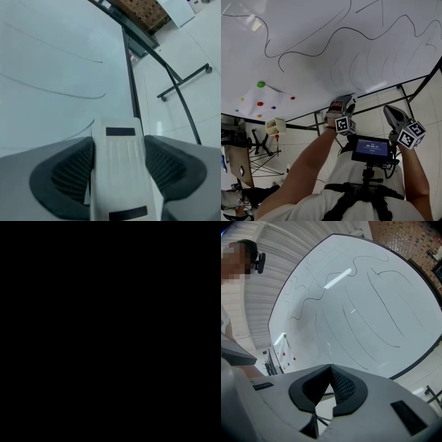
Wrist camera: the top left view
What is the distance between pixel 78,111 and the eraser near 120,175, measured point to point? about 8.4 cm
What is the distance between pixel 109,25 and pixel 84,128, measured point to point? about 39.5 cm
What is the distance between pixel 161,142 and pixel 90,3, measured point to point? about 55.8 cm
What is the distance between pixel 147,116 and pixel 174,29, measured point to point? about 137.9 cm
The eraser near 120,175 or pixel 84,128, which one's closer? the eraser near 120,175
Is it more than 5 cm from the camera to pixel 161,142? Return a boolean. true
